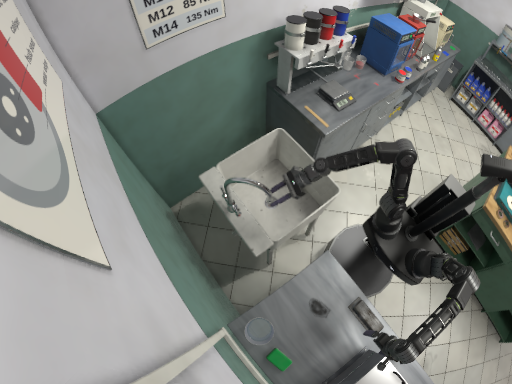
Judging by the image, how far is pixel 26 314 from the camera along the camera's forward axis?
0.14 metres

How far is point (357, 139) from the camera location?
2.13m

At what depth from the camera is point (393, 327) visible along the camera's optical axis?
1721 millimetres

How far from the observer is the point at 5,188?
0.19 metres

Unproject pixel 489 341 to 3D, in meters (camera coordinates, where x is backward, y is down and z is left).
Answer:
(-1.492, 1.605, -2.508)

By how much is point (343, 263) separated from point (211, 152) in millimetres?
1353

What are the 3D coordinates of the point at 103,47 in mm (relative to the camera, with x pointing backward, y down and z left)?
(-832, -636, 672)

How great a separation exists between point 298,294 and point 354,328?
0.34 metres

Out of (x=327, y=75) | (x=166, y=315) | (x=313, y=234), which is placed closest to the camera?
(x=166, y=315)

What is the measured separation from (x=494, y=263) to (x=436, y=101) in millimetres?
2528

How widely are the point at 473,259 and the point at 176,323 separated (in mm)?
2735

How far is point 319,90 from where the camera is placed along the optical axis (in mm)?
1641

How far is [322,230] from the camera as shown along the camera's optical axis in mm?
2125

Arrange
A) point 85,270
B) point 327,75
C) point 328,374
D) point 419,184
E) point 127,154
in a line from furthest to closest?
point 419,184, point 327,75, point 127,154, point 328,374, point 85,270

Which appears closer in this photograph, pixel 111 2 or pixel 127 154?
pixel 111 2

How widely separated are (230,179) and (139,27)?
81.3 cm

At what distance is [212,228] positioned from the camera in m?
2.15

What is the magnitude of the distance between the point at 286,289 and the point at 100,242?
0.92m

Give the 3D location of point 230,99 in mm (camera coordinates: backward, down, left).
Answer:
(-1647, -639, 176)

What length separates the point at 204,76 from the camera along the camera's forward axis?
1.35 metres

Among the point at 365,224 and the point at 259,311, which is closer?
the point at 259,311

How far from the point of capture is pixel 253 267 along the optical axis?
2.00 metres
